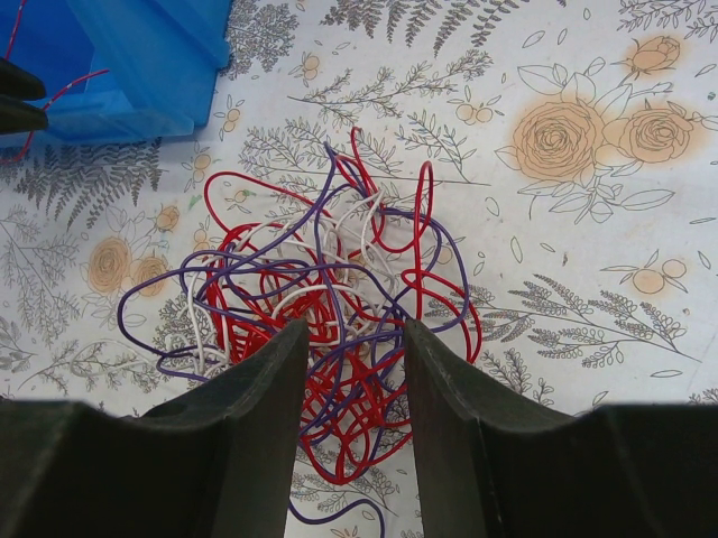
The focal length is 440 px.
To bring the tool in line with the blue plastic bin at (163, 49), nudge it left.
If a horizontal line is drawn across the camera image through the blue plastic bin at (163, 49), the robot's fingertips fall below it.
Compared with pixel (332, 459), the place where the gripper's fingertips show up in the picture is higher.
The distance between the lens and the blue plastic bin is 0.248 m.
